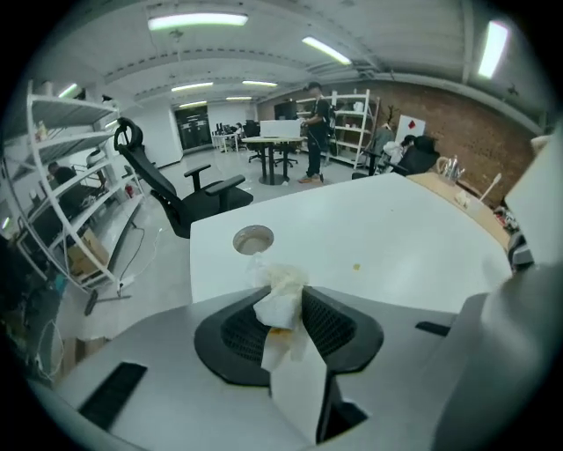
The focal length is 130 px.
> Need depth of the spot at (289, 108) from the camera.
309.4 centimetres or so.
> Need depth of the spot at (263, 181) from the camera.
229.4 centimetres or so.
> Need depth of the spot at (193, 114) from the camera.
425.0 centimetres or so.
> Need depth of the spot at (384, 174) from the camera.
46.2 centimetres or so.
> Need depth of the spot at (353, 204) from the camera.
26.1 centimetres or so.
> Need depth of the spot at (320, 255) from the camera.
16.4 centimetres or so.
